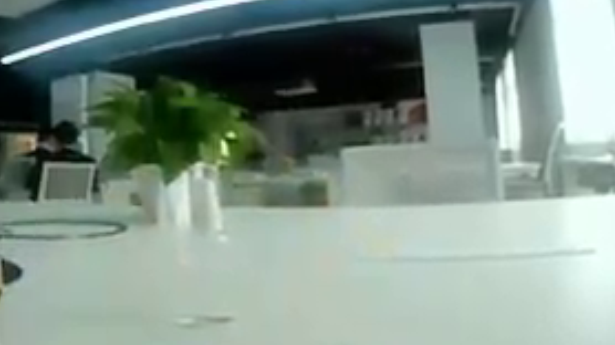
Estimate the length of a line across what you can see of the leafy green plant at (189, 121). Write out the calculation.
Physical span ≈ 27.3 cm
Endpoints: (112, 144), (237, 107)
Span in the image = √((237 − 112)² + (144 − 107)²) = 130 px
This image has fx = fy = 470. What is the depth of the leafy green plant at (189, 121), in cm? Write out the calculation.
Distance from the camera = focal length × physical span / span in the image = 470 × 27.3 / 130 = 98.7 cm
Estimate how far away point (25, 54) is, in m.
4.342
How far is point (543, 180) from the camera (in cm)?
244.0
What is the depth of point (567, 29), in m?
3.254
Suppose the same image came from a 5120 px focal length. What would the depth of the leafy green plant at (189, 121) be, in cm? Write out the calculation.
Distance from the camera = focal length × physical span / span in the image = 5120 × 27.3 / 130 = 1075.2 cm
